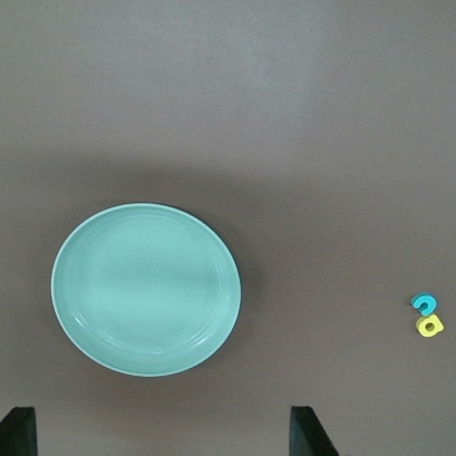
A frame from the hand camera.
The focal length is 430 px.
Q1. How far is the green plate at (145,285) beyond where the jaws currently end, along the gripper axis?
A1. Around 306 millimeters

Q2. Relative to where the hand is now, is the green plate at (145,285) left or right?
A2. Left

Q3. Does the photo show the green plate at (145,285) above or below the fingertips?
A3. Above

